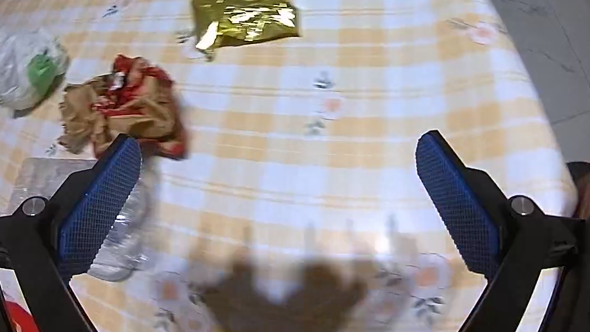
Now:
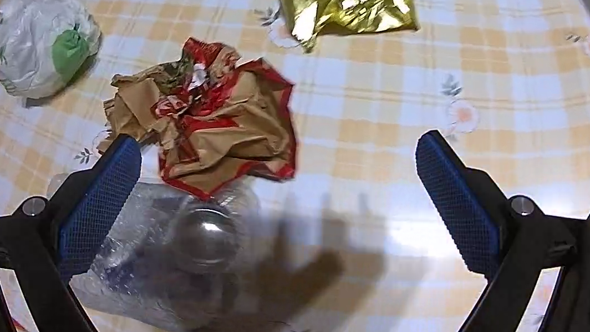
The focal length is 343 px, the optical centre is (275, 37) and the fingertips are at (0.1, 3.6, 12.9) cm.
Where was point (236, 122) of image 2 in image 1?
[142, 112]
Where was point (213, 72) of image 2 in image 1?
[130, 78]
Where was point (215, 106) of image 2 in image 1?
[127, 101]
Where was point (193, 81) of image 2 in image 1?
[115, 84]
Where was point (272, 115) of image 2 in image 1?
[164, 106]
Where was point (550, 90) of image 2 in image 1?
[429, 78]
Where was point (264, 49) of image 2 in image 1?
[178, 61]
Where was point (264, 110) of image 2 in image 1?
[160, 103]
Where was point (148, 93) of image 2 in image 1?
[88, 95]
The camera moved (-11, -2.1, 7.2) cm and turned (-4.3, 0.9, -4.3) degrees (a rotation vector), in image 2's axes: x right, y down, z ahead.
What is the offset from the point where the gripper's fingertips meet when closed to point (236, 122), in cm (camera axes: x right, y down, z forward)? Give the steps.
In image 1: (142, 112)
Lens distortion: too large to triangulate
Depth by eye ≈ 22.9 cm
Right of the camera ≈ -2.6 cm
Down from the camera ≈ 5.9 cm
Offset = (right, down, depth) − fingertips = (-2.6, 5.9, 22.9) − (0.1, 3.6, 12.9) = (-2.7, 2.3, 10.0) cm
If I closed now, would that point be between the fingertips? no
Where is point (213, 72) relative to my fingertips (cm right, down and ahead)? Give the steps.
In image 1: (130, 78)
Lens distortion: too large to triangulate
Depth by eye ≈ 25.7 cm
Right of the camera = (x − centre x) × depth / focal length = (213 − 275) × 25.7 / 343 = -4.6 cm
Down from the camera = (y − centre y) × depth / focal length = (72 − 37) × 25.7 / 343 = 2.6 cm
Offset = (right, down, depth) − fingertips = (-4.6, 2.6, 25.7) − (0.1, 3.6, 12.9) = (-4.7, -1.0, 12.8) cm
If I closed now, would that point be between the fingertips? no
